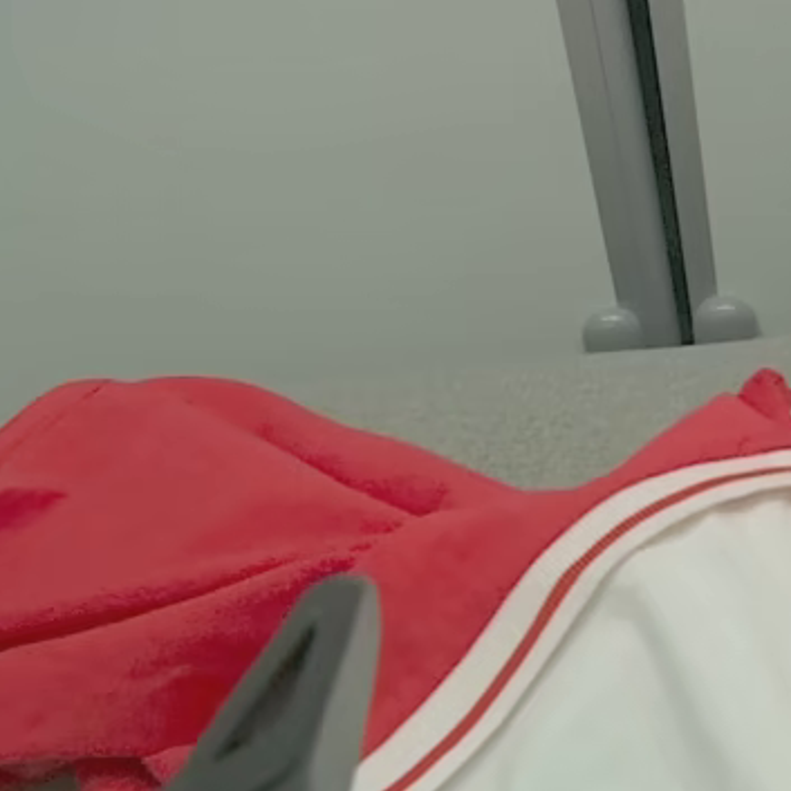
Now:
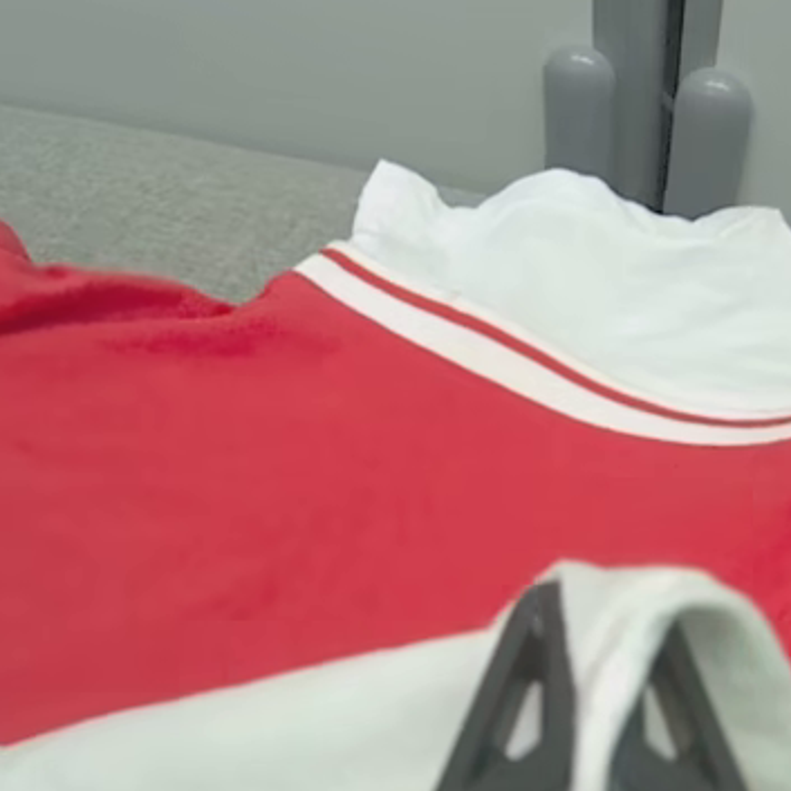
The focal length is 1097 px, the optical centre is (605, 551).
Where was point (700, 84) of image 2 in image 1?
[709, 309]
